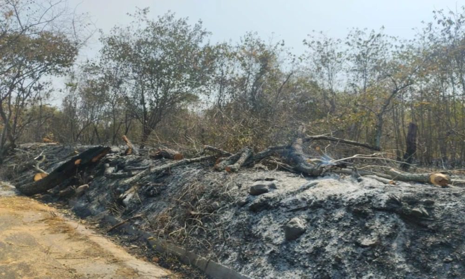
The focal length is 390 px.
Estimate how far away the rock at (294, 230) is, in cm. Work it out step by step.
Edges: (284, 236), (303, 223)
Physical size: about 24.1 cm
Apparent size = sqrt((303 - 284)^2 + (236 - 223)^2) = 23 px
Distance = focal length * physical size / apparent size = 390 * 24.1 / 23 = 408.7 cm
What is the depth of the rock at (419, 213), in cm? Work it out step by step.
Edges: (410, 211), (428, 213)
Physical size: about 17.6 cm
Apparent size = sqrt((428 - 410)^2 + (213 - 211)^2) = 18 px
Distance = focal length * physical size / apparent size = 390 * 17.6 / 18 = 381.3 cm
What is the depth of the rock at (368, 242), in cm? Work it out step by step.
Edges: (357, 243), (379, 240)
Physical size: about 20.6 cm
Apparent size = sqrt((379 - 357)^2 + (243 - 240)^2) = 22 px
Distance = focal length * physical size / apparent size = 390 * 20.6 / 22 = 365.2 cm
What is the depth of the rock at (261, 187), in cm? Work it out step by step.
Edges: (248, 191), (277, 182)
Physical size: about 41.0 cm
Apparent size = sqrt((277 - 248)^2 + (191 - 182)^2) = 30 px
Distance = focal length * physical size / apparent size = 390 * 41.0 / 30 = 533.0 cm
